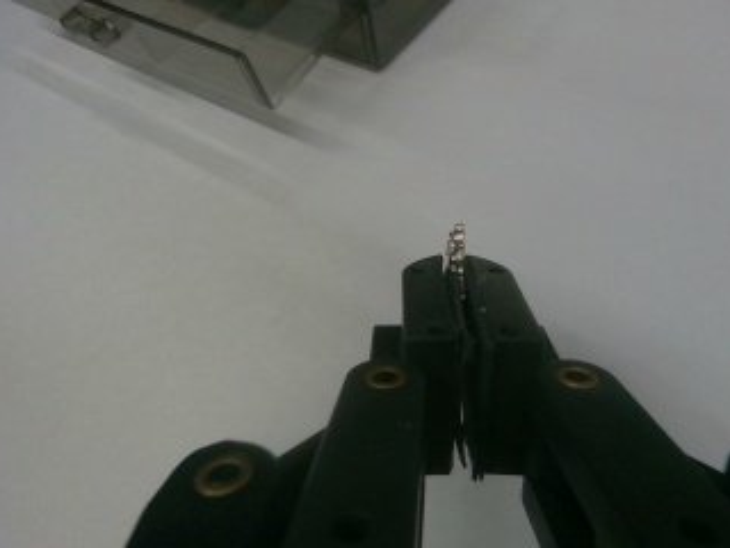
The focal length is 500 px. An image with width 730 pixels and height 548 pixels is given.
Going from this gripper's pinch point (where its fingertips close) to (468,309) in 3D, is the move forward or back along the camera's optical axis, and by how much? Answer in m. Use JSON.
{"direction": "back", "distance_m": 0.020}

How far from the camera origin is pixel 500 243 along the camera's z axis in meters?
0.207

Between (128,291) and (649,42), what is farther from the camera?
(649,42)

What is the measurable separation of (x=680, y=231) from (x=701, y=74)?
102mm

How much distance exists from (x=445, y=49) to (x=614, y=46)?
0.092 m

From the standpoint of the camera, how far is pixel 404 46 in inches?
11.19

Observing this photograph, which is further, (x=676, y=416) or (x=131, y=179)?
(x=131, y=179)

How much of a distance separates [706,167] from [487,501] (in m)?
0.173

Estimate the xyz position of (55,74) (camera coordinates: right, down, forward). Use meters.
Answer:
(-0.195, -0.127, 0.328)

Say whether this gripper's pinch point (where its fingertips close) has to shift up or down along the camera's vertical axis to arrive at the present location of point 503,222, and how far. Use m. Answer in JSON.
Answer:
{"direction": "up", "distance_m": 0.029}

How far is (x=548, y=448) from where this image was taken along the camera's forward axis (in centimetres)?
6.9

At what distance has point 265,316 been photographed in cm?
20.9

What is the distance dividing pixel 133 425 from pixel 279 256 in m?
0.087

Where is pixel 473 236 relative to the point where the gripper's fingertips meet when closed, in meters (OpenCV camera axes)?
(0.030, -0.023, 0.100)

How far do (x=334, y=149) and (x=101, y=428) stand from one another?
159mm

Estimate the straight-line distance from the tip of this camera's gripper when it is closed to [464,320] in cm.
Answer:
2.2

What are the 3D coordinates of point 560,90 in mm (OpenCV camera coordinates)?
(101, -95, 247)

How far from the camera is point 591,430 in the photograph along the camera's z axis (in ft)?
0.194

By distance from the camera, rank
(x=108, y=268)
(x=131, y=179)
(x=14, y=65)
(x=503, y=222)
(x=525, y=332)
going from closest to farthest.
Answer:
(x=525, y=332), (x=503, y=222), (x=108, y=268), (x=131, y=179), (x=14, y=65)

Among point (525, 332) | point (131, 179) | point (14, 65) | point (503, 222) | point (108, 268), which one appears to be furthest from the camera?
point (14, 65)

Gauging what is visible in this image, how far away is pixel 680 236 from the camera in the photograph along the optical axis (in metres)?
0.193

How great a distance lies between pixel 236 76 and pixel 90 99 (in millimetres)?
141

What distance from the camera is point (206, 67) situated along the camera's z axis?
0.230 meters

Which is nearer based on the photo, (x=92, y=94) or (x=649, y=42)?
(x=649, y=42)

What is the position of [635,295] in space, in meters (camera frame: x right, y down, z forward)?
(0.105, 0.008, 0.184)

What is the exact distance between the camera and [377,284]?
207 mm

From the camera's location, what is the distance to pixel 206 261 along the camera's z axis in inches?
9.01
